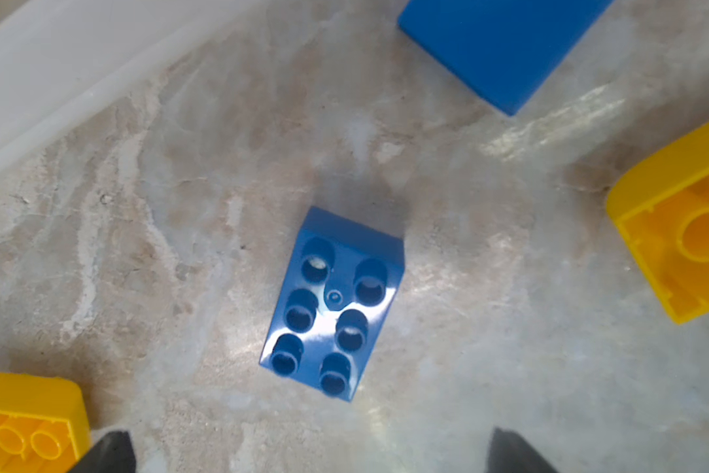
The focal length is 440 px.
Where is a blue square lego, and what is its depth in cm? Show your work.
Location: (346, 269)
Endpoints: (282, 286), (382, 324)
Apparent span = sqrt((382 - 282)^2 + (324 - 286)^2) = 107 px
Actual span ≈ 3.1 cm
Depth = focal length * actual span / apparent span = 440 * 3.1 / 107 = 12.7 cm
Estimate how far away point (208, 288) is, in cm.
16.0
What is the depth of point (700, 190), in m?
0.10
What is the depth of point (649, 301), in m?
0.13
